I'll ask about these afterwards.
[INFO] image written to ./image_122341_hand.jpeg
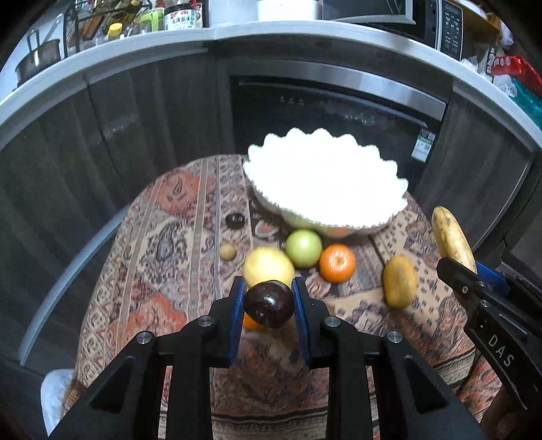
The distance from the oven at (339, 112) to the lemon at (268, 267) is 44 centimetres.
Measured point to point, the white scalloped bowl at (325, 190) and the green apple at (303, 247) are 17 centimetres apart.
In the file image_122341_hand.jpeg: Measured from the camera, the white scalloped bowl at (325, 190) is 38 centimetres away.
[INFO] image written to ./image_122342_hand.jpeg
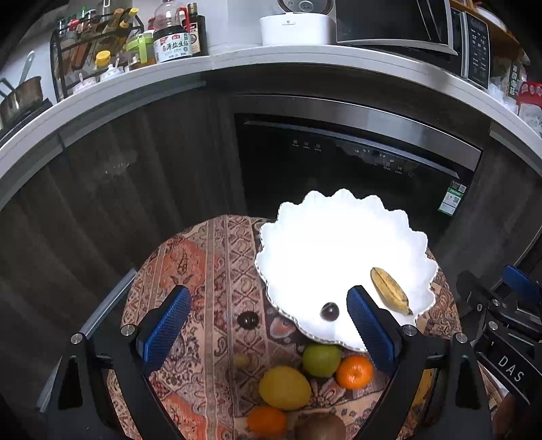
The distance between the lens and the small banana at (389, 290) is 26 centimetres.
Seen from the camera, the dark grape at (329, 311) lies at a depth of 26 centimetres.
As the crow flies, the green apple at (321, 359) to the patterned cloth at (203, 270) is 24 centimetres.
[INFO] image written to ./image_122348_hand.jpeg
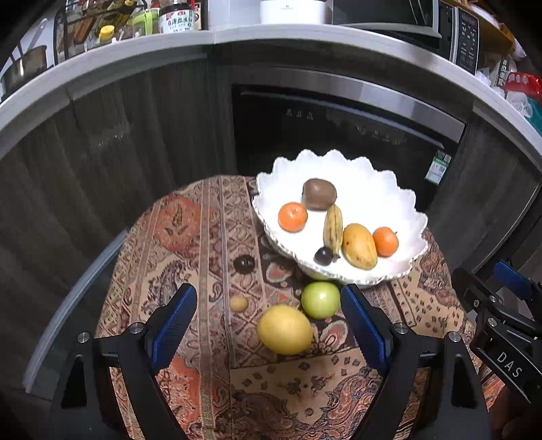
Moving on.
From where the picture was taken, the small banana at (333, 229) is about 30 centimetres away.
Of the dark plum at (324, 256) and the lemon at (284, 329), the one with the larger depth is the dark plum.
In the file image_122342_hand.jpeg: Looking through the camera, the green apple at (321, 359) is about 20 centimetres away.
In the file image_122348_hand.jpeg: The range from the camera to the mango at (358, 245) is 27 centimetres.
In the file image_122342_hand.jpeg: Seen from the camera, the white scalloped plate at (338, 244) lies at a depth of 36 centimetres.
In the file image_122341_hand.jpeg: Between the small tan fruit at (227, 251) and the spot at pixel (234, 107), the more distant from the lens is the spot at pixel (234, 107).
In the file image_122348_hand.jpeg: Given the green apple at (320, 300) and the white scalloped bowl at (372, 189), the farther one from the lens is the white scalloped bowl.
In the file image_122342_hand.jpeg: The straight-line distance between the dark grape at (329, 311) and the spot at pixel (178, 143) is 46 centimetres.
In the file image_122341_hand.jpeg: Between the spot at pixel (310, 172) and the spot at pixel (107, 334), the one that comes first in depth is the spot at pixel (107, 334).
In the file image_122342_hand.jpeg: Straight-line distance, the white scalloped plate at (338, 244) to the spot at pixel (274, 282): 15 centimetres.
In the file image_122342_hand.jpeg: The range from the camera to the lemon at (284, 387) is 18 centimetres.
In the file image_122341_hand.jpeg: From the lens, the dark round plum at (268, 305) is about 10 centimetres away.
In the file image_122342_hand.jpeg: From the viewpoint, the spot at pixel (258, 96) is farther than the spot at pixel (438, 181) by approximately 9 centimetres.
